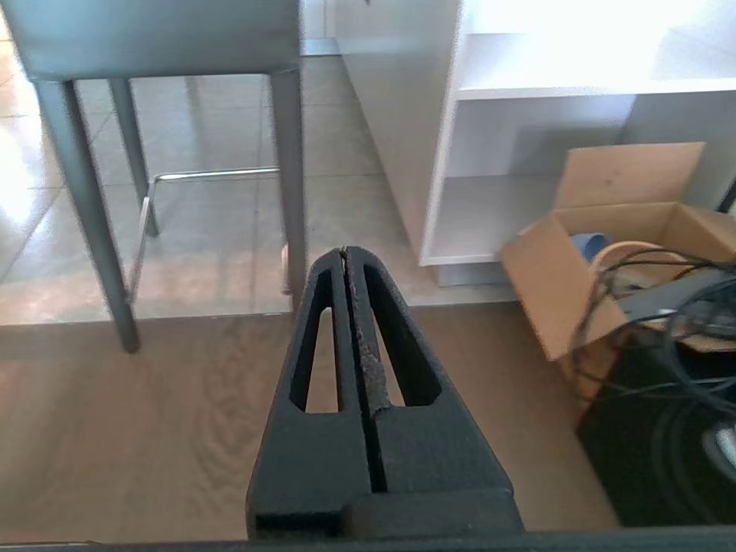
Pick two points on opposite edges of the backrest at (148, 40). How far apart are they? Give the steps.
True span ≈ 37.0 cm
Edges: (14, 40), (299, 40)
Span in pixels = 299 − 14 = 285 px
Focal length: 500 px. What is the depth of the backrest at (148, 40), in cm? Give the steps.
Depth = focal length × true span / span in pixels = 500 × 37.0 / 285 = 64.9 cm
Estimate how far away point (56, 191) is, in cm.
149.4
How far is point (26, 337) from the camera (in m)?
1.027
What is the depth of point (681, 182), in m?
0.913
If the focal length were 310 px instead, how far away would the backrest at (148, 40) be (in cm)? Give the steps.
Depth = focal length × true span / span in pixels = 310 × 37.0 / 285 = 40.2 cm
